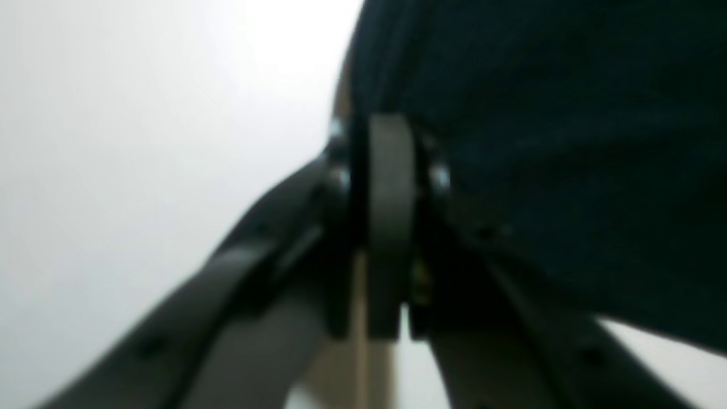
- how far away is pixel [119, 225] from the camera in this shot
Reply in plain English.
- 0.113 metres from the camera.
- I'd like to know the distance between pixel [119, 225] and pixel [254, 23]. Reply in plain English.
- Estimated: 0.054 metres.
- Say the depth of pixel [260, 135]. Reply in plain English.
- 0.120 metres or so.
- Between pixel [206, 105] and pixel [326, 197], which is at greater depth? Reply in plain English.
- Probably pixel [206, 105].
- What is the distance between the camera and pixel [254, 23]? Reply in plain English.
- 0.121 metres from the camera.
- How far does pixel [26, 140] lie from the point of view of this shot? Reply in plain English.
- Its depth is about 0.110 metres.
